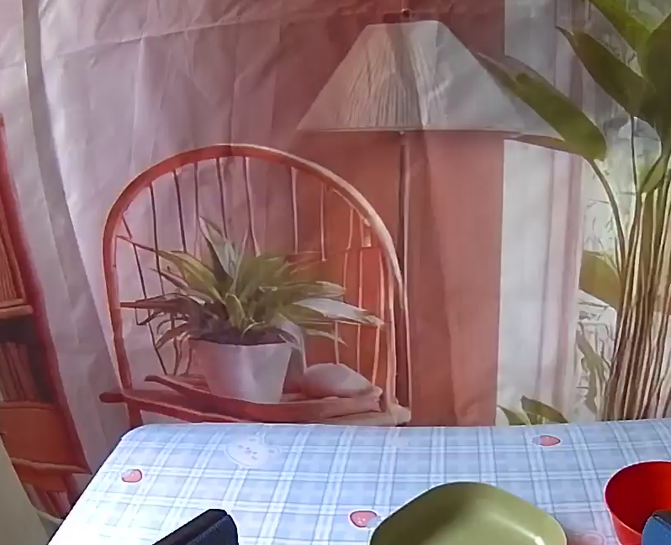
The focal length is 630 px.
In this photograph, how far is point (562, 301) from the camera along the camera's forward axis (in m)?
0.725

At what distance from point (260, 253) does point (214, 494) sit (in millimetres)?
300

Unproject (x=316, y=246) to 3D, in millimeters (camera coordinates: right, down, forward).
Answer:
(-23, -32, 765)

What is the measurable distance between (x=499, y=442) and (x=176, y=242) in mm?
473

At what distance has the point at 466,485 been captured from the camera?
0.551 m

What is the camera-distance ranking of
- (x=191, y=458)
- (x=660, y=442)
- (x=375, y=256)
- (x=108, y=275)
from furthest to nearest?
(x=108, y=275) → (x=375, y=256) → (x=191, y=458) → (x=660, y=442)

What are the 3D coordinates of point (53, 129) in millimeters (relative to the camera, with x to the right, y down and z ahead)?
(-390, -204, 790)

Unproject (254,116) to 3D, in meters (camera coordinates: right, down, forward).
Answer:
(-0.099, -0.185, 0.727)

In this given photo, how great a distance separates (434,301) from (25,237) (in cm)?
60.2

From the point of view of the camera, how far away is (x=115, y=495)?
63.6 centimetres

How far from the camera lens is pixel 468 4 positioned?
631 millimetres

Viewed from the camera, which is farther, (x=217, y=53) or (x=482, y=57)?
(x=217, y=53)

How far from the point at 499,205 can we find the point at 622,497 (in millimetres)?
354

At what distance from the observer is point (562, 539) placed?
1.525 feet

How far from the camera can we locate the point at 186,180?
2.535 feet

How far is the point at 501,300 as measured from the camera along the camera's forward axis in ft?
2.442

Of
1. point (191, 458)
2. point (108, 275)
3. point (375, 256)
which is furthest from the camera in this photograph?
point (108, 275)

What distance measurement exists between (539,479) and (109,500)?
46.3 centimetres

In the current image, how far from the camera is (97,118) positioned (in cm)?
77.2

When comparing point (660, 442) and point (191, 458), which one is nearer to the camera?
point (660, 442)

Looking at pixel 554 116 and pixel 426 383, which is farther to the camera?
pixel 426 383

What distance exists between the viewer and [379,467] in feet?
2.112

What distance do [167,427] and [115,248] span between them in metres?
0.251
